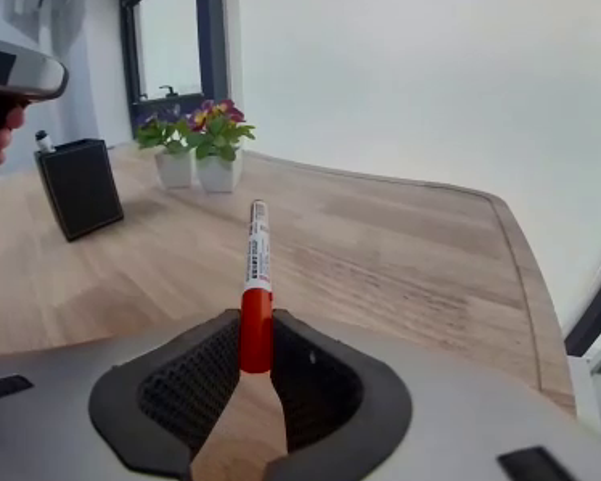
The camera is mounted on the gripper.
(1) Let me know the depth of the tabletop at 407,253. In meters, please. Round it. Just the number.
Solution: 0.26
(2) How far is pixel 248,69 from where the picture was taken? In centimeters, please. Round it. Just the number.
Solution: 85
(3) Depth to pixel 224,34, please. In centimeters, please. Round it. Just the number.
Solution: 78
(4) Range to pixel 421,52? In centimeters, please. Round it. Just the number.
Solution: 56
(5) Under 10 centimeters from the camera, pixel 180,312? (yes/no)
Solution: No.
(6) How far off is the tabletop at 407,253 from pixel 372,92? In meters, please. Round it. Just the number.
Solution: 0.67
